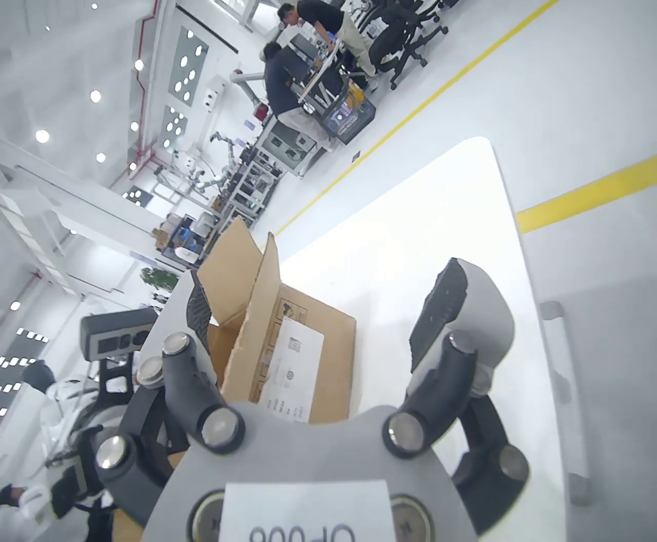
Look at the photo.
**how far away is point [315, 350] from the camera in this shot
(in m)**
0.36m

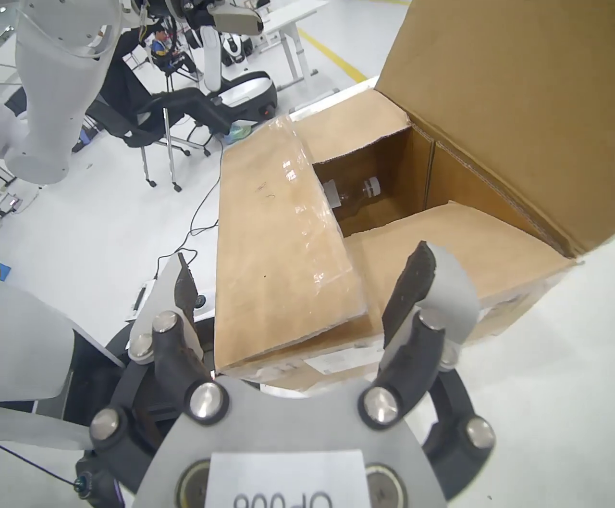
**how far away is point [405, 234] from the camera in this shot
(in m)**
0.19m

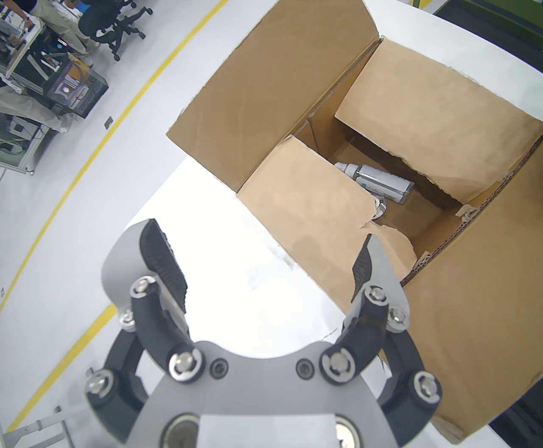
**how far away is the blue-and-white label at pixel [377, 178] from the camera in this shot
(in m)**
0.35m

